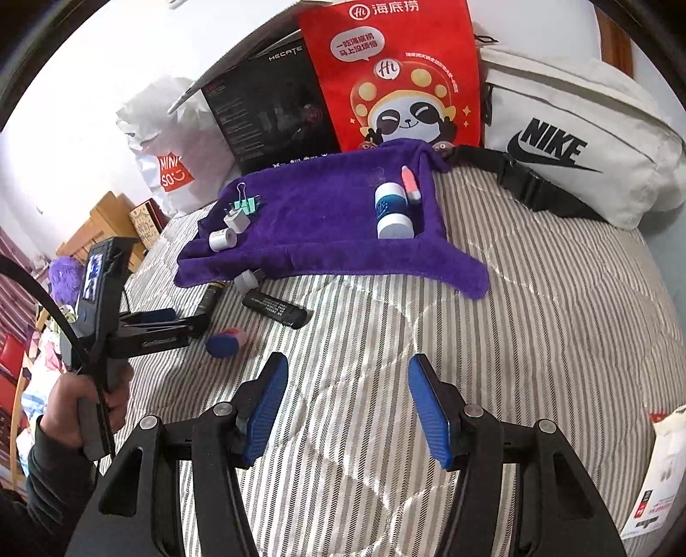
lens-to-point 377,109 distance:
31.4 centimetres
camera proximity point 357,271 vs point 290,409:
point 290,409
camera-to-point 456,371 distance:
18.2 centimetres
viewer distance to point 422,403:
9.2 centimetres
